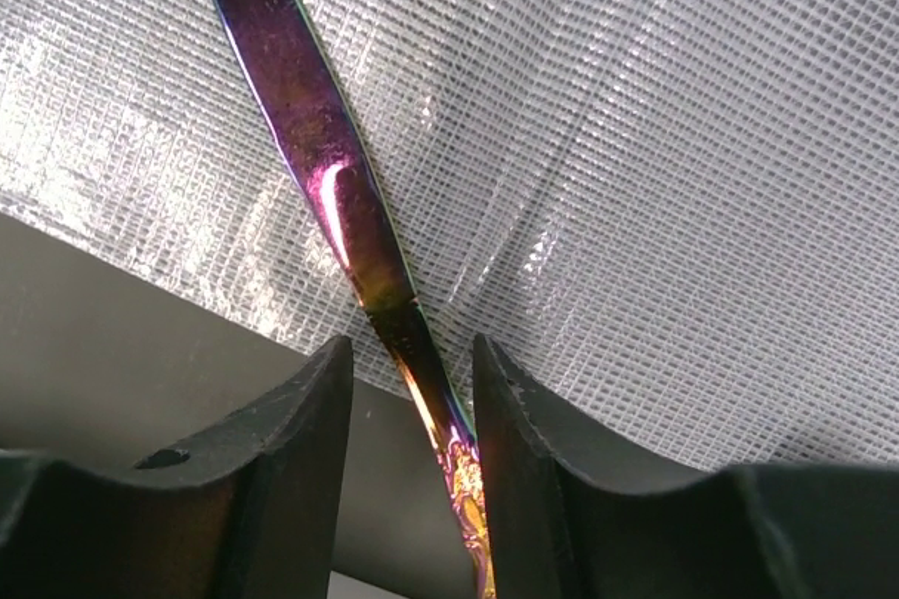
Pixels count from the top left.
The iridescent knife: still ahead of the fingertips after they advance 6.4cm in the direction they face? no
In this picture, the iridescent knife is left of the gripper or right? left
